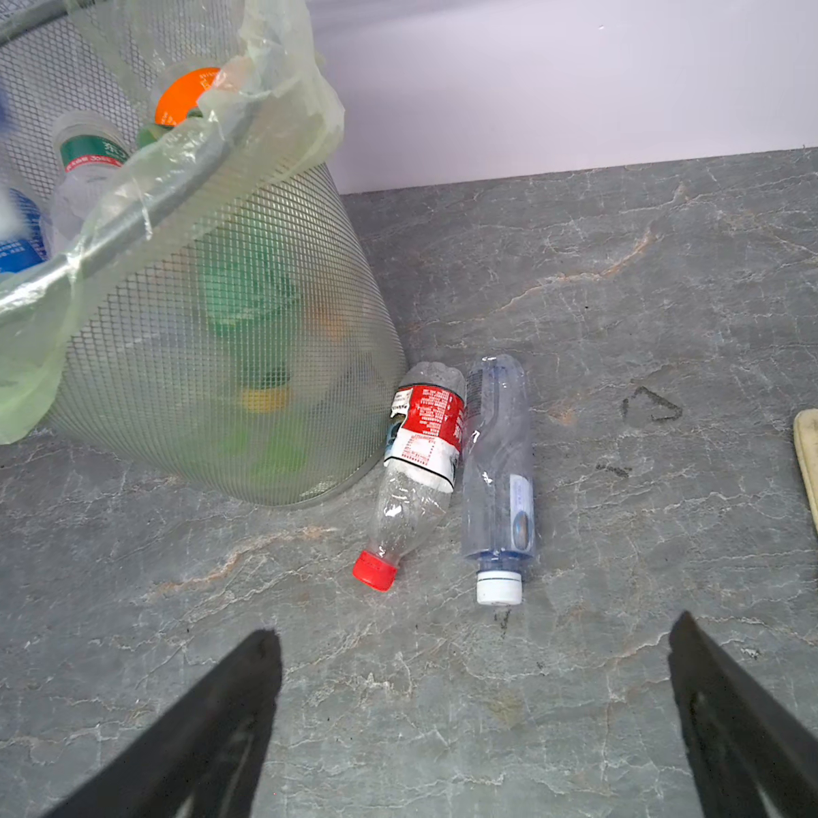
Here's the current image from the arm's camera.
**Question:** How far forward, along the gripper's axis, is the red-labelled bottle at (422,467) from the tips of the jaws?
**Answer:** about 23.1 cm

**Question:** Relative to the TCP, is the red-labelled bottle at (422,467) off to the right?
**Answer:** no

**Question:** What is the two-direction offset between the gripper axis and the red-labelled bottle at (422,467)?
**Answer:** left: 3.7 cm, then down: 11.9 cm

